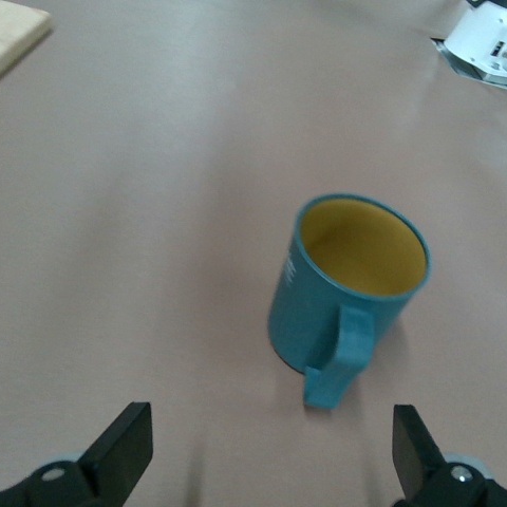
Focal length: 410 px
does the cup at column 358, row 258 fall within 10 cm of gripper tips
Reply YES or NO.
NO
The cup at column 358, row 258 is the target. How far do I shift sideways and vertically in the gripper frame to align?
right 5.0 cm and up 5.1 cm
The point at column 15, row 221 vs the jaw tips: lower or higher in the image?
higher
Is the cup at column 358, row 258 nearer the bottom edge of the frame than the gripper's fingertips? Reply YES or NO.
NO
